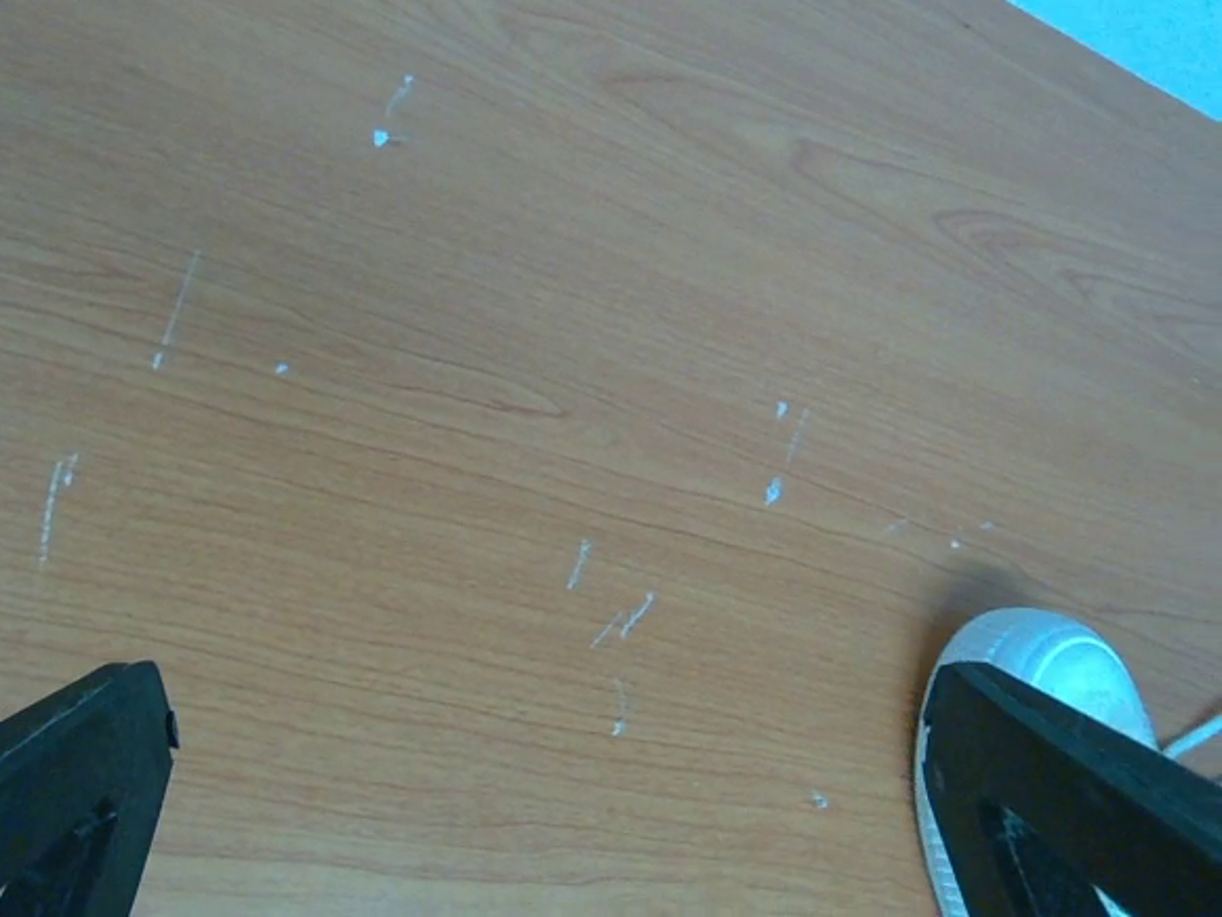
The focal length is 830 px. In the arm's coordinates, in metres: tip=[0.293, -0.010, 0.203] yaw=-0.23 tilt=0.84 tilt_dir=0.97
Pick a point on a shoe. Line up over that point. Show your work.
Shoe: at (1050, 653)
Where the gripper would land: (326, 705)
Offset right in the image ~ 0.268 m
Offset up in the image ~ 0.019 m
Image right, in the arm's axes = (cos(yaw), sin(yaw)) = (cos(-0.23), sin(-0.23)) = (0.974, -0.228)
Image up, in the arm's axes = (-sin(yaw), cos(yaw)) = (0.228, 0.974)
Move = offset right * image right + offset up * image up = 0.268 * (0.974, -0.228) + 0.019 * (0.228, 0.974) = (0.265, -0.043) m
Target = tip + move = (0.293, -0.010) + (0.265, -0.043) = (0.558, -0.053) m
Length of the move = sqrt(0.265**2 + (-0.043)**2) = 0.268 m
Already lined up (within 0.02 m)? 0.268 >= 0.02, so no
